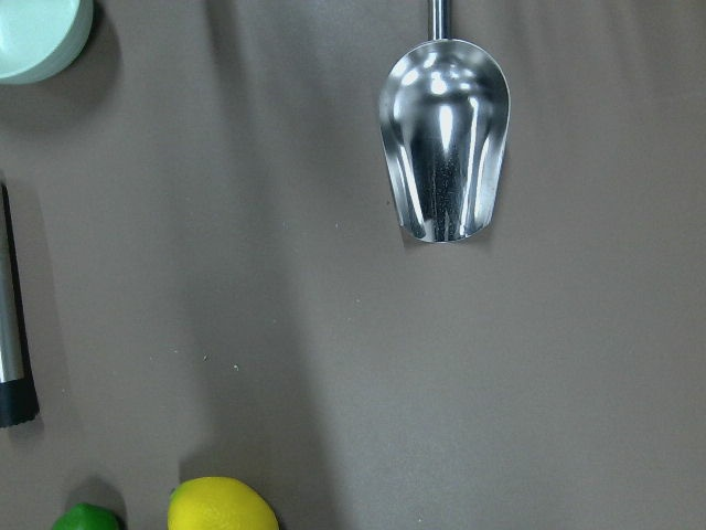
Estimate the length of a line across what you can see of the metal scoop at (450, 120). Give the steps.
True span: about 9.4 cm
Edges: (381, 120), (507, 120)
Span in pixels = 507 - 381 = 126 px
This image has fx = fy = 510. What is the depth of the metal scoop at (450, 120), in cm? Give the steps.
Depth = focal length * true span / span in pixels = 510 * 9.4 / 126 = 38.0 cm
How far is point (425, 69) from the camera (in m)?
0.38
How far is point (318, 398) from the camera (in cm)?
41.4
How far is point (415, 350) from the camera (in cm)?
41.2
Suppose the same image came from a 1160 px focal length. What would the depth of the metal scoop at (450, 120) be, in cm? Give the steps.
Depth = focal length * true span / span in pixels = 1160 * 9.4 / 126 = 86.5 cm
